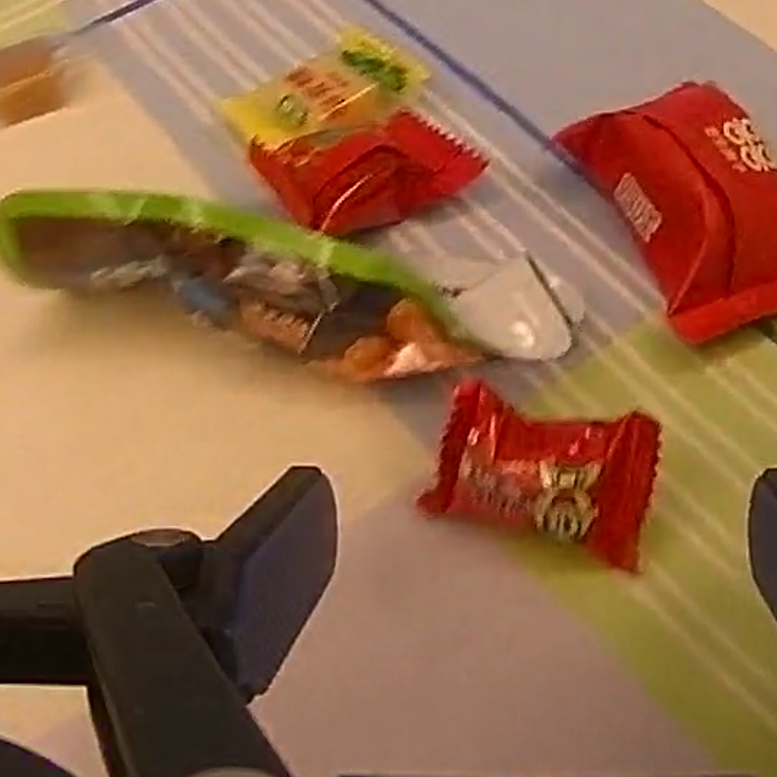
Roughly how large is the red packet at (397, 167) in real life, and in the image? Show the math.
Real span ≈ 4.6 cm
Opposite edges: (275, 195), (473, 150)
Apparent span = sqrt((473 - 275)^2 + (195 - 150)^2) = 203 px
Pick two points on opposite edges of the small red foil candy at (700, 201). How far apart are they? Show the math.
Real span ≈ 5.3 cm
Opposite edges: (642, 106), (770, 314)
Apparent span = sqrt((770 - 642)^2 + (314 - 106)^2) = 244 px
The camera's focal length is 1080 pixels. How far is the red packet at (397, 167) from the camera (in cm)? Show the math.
Distance from the camera = focal length * real span / apparent span = 1080 * 4.6 / 203 = 24.5 cm
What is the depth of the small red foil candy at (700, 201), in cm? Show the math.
Distance from the camera = focal length * real span / apparent span = 1080 * 5.3 / 244 = 23.5 cm
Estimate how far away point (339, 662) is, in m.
0.17
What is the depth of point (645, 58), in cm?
28.8
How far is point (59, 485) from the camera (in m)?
0.19
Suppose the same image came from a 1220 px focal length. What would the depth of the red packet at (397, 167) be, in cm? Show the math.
Distance from the camera = focal length * real span / apparent span = 1220 * 4.6 / 203 = 27.6 cm
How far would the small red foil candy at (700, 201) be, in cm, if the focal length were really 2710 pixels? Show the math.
Distance from the camera = focal length * real span / apparent span = 2710 * 5.3 / 244 = 58.9 cm
